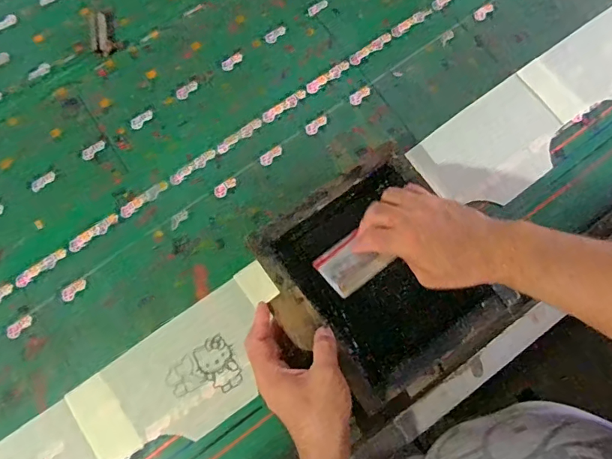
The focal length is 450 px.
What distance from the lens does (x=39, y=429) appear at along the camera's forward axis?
21.74 inches

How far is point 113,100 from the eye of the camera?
65.1 cm

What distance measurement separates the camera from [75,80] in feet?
2.181

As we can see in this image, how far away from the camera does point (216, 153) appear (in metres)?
0.623

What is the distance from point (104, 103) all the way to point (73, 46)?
0.421 ft

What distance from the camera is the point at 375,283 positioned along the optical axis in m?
0.563

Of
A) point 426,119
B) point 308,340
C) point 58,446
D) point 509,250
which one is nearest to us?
point 509,250

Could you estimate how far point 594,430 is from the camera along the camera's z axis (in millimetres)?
376

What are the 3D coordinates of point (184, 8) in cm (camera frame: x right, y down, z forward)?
(-18.3, -33.3, 68.5)

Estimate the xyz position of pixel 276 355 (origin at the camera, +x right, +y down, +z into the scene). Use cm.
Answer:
(-3.3, 14.1, 50.3)

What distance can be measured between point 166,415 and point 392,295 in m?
0.309

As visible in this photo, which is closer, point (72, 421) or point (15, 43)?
point (72, 421)

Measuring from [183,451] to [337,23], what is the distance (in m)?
0.624

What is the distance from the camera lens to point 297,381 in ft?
1.474

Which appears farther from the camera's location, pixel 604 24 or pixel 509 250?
pixel 604 24

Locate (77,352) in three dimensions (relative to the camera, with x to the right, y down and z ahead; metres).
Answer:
(-0.286, 0.155, 0.575)

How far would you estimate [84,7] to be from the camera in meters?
0.688

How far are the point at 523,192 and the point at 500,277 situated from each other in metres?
0.226

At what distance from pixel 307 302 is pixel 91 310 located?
28.7 centimetres

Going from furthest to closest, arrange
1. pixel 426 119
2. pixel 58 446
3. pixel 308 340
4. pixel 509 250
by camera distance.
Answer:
pixel 426 119 > pixel 58 446 > pixel 308 340 > pixel 509 250

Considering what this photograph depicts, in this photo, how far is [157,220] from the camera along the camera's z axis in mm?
605

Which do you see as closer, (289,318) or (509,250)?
(509,250)

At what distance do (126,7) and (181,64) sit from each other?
0.132 meters
